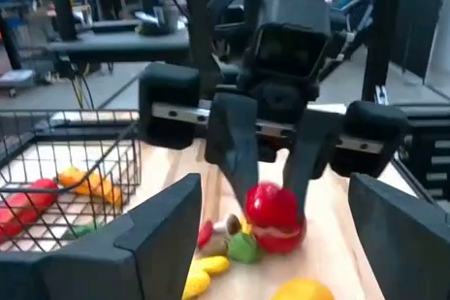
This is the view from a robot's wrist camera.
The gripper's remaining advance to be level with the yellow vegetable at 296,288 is 121 millimetres.
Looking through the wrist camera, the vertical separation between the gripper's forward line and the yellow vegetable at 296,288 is 176 millimetres down.
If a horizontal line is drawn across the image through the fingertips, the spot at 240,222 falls below it.
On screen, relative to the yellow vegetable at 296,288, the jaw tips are higher.
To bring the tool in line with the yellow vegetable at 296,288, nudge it right.
